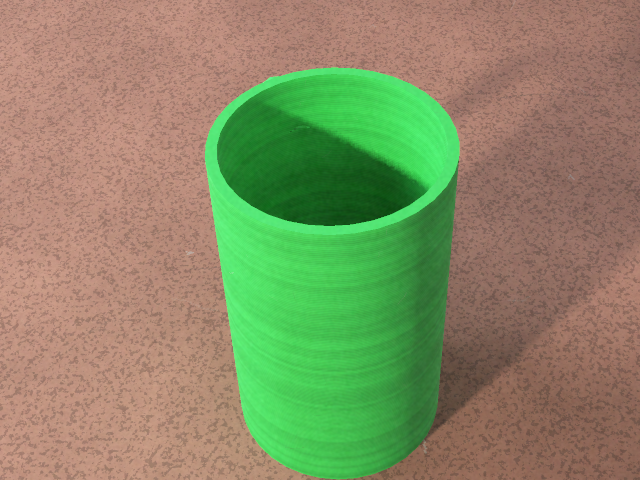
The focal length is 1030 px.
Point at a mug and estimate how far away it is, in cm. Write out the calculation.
Pixel: (341, 289)
Edges: (222, 273), (448, 273)
Apparent size = 448 - 222 = 226 px
True size ~ 6.1 cm
Depth = focal length * true size / apparent size = 1030 * 6.1 / 226 = 27.8 cm
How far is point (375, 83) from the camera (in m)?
0.28
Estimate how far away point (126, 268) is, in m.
0.39
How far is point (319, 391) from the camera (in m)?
0.29
